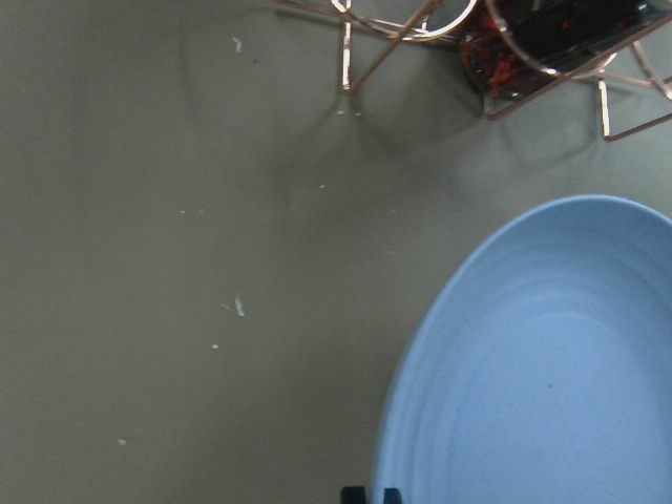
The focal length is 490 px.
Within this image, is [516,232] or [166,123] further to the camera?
[166,123]

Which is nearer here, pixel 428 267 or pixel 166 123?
pixel 166 123

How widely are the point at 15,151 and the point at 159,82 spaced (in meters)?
0.068

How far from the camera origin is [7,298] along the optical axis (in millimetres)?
199

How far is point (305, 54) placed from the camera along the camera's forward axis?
25.3 centimetres

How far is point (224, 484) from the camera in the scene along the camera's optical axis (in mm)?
217

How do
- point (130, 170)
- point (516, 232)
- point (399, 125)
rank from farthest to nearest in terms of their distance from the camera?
point (399, 125) → point (130, 170) → point (516, 232)

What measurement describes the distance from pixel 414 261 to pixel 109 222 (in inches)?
5.89

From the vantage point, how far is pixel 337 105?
0.839 ft

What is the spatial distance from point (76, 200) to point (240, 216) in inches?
2.78

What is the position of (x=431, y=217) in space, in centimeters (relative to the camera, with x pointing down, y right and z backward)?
(-2.0, 5.2, -26.7)

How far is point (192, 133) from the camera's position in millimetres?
230

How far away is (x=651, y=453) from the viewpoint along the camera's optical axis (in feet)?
0.758

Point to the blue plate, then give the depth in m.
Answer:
[546,366], 0.215 m

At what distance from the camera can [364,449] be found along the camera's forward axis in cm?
24.0

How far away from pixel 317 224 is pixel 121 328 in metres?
0.102

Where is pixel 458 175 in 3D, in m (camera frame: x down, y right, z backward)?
(-0.045, 0.069, -0.277)

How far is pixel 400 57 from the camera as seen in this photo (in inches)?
10.73
